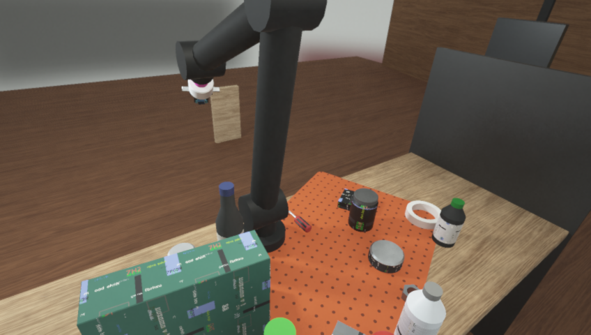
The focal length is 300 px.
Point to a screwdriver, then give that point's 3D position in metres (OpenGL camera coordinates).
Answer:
[302, 222], at (0.018, -0.155, -0.846)

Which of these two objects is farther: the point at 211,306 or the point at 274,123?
the point at 274,123

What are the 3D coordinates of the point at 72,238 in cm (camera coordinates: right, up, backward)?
(-120.0, -38.1, -163.1)

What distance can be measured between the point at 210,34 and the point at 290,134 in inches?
89.73

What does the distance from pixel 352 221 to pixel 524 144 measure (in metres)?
0.601

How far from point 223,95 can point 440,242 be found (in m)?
2.101

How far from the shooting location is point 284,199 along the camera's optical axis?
749 millimetres

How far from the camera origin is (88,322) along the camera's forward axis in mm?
286

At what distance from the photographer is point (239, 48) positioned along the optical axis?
587 millimetres

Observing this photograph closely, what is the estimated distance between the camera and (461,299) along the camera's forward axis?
2.248 ft

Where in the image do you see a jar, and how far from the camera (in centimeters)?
(363,209), 81.1 centimeters

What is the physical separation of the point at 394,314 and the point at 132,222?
160.4cm

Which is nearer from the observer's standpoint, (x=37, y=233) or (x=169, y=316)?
(x=169, y=316)

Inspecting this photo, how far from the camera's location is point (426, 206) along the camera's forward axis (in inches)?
37.28

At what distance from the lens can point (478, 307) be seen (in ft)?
2.195

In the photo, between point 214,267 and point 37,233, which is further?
point 37,233

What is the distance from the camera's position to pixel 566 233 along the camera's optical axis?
35.22 inches

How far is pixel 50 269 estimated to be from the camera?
4.777ft

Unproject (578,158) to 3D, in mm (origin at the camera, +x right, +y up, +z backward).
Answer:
(786, 26, -839)

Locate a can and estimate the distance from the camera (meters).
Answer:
(386, 256), 0.737 meters
